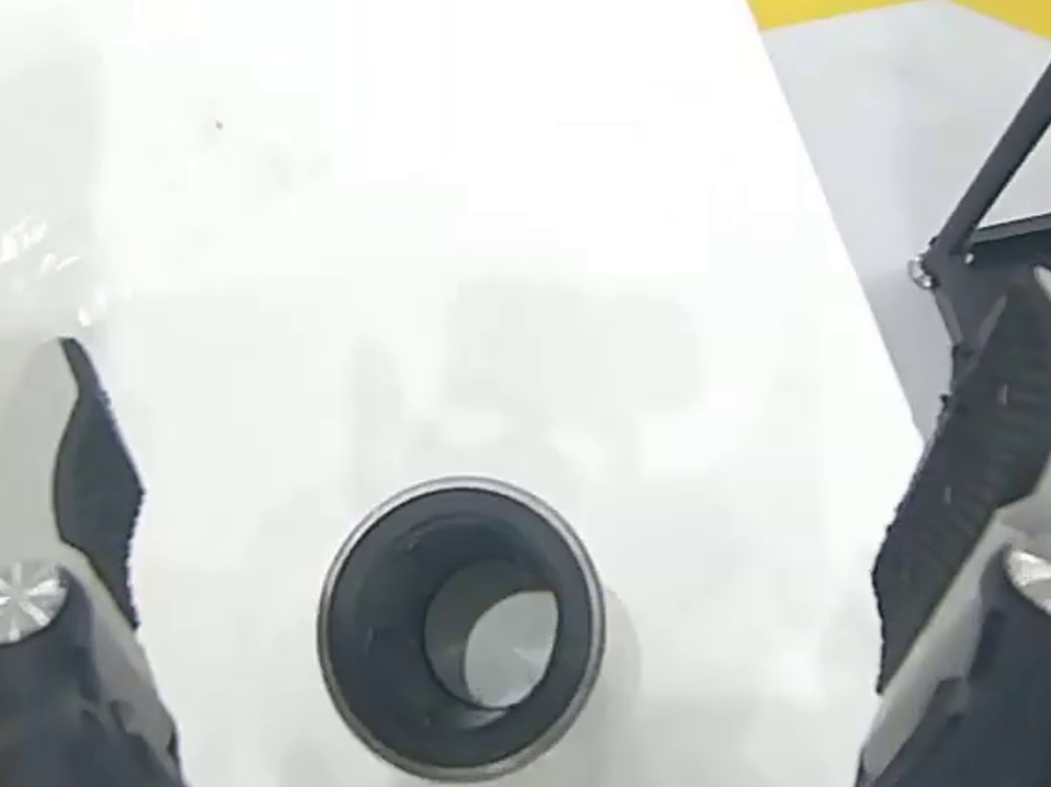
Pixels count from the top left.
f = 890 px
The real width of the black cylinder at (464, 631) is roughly 4.9 centimeters.
